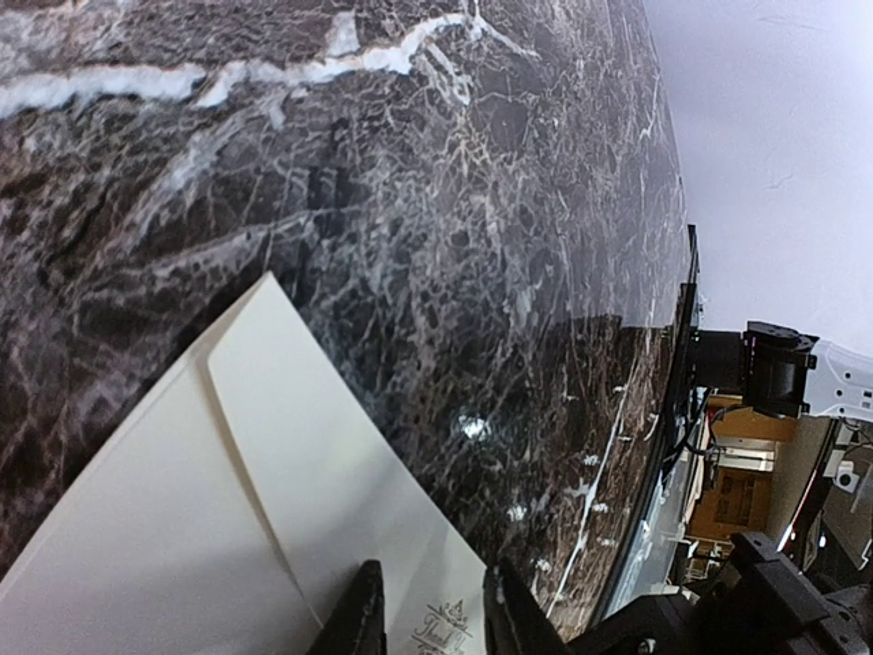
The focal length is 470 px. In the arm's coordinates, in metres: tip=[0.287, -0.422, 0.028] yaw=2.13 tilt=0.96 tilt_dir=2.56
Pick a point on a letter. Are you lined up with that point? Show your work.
Letter: at (441, 632)
Spot straight below the gripper: (394, 560)
Offset right in the picture ~ 0.017 m
Offset up in the picture ~ -0.034 m
Picture right, in the arm's axes = (cos(yaw), sin(yaw)) = (cos(2.13), sin(2.13)) = (-0.531, 0.848)
Picture up, in the arm's axes = (-sin(yaw), cos(yaw)) = (-0.848, -0.531)
Move = offset right * picture right + offset up * picture up = 0.017 * (-0.531, 0.848) + (-0.034) * (-0.848, -0.531) = (0.020, 0.032) m
New position = tip + move = (0.287, -0.422) + (0.020, 0.032) = (0.307, -0.390) m
Distance to move = sqrt(0.020**2 + 0.032**2) = 0.038 m
Lined up (within 0.02 m)? 0.038 >= 0.02, so no
